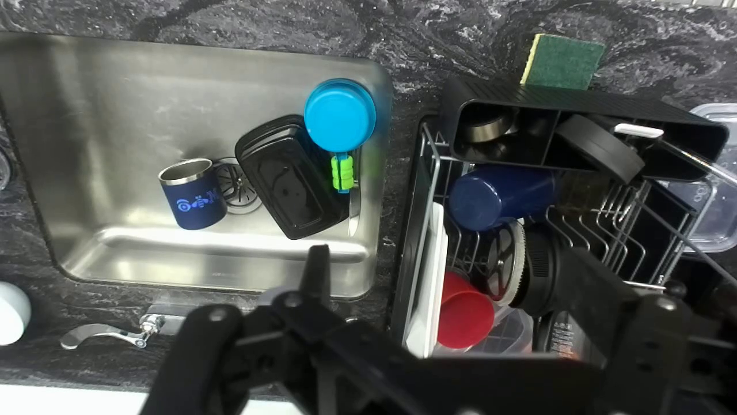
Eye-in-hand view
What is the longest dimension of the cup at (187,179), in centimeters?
That's around 11.7 cm.

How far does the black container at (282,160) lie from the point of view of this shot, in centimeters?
About 69.4 cm from the camera.

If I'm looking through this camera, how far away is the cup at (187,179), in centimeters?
That's 67.6 cm.

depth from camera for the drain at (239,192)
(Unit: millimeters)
Around 763 mm.

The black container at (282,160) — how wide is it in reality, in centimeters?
Somewhere near 13.7 cm.

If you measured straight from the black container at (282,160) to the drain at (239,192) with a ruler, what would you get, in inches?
~4.9 in

